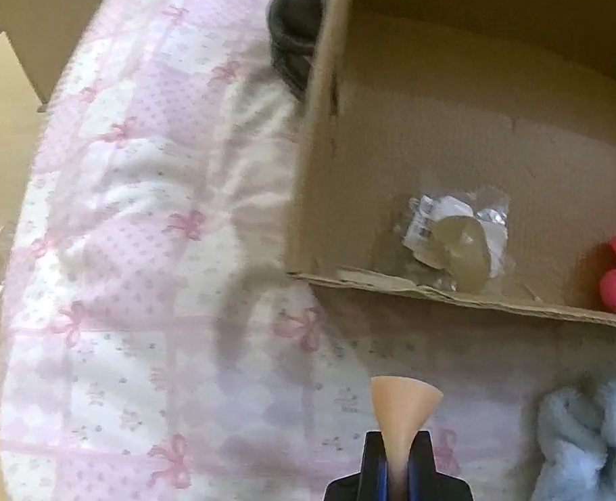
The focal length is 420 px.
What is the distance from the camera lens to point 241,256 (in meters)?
0.208

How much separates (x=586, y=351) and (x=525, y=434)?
0.191 ft

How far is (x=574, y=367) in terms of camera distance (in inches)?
6.90

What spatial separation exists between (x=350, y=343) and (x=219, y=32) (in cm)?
26.8

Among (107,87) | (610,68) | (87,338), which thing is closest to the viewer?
(87,338)

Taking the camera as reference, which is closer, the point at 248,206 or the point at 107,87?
the point at 248,206

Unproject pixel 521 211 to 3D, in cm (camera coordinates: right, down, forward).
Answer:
(11.8, -2.6, 21.3)

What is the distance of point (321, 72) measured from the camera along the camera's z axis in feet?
0.424

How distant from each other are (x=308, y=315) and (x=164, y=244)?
0.084 m

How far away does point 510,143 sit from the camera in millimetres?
221

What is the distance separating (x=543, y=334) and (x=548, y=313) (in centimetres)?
8.0

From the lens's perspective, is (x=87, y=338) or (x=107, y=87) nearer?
(x=87, y=338)

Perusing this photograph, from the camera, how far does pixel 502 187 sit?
8.52 inches

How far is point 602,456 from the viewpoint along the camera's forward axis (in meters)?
0.129

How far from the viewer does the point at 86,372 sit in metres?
0.181

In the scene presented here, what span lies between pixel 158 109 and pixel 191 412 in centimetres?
19.1

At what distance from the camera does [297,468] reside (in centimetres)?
16.2

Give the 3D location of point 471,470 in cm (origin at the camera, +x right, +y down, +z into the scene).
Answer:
(7.3, 9.9, 16.0)

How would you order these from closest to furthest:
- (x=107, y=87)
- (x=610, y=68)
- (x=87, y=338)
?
(x=87, y=338)
(x=610, y=68)
(x=107, y=87)

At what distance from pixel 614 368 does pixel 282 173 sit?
8.54 inches

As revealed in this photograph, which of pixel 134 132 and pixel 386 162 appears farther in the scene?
pixel 134 132

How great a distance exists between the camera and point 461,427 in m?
0.168

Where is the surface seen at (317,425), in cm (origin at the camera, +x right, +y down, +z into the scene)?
(0.2, 7.5, 17.0)
